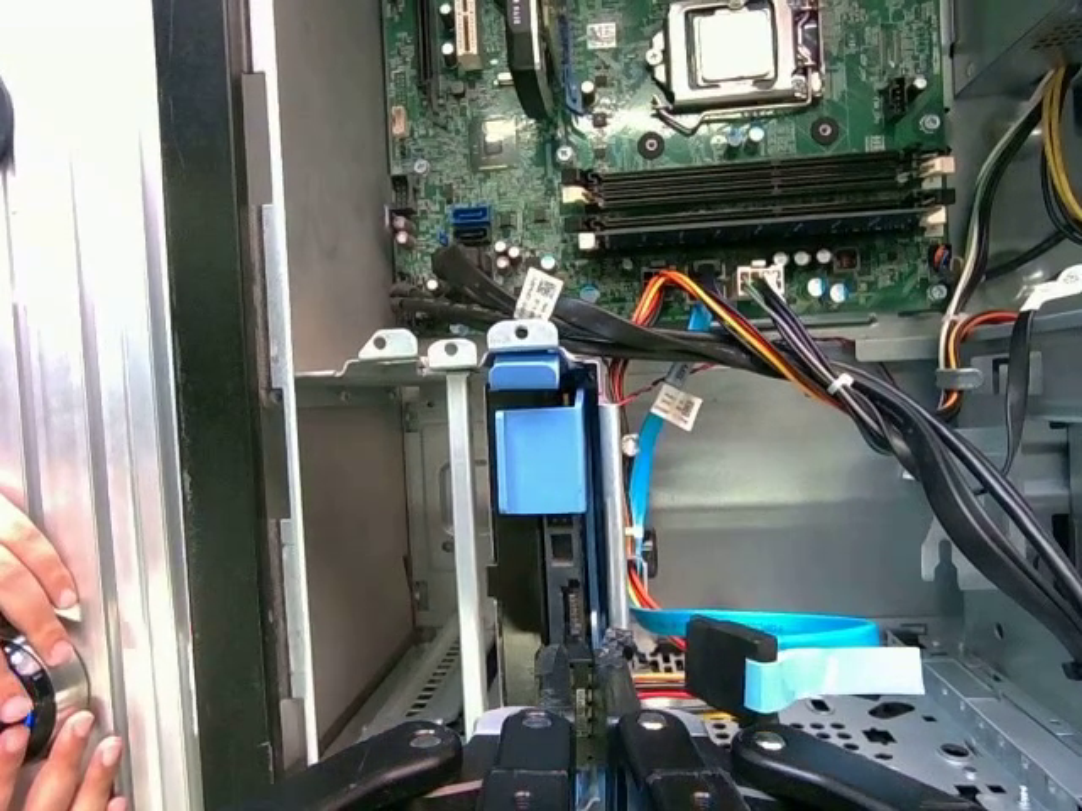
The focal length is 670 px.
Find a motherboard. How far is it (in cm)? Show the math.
Pixel: (592, 142)
Opposite edges: (389, 157), (949, 157)
Span in pixels = 949 − 389 = 560 px
Actual span ≈ 24.0 cm
Distance = focal length × actual span / span in pixels = 670 × 24.0 / 560 = 28.7 cm
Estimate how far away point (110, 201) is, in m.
0.344
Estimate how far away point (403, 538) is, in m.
0.313
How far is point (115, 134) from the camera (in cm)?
34.2
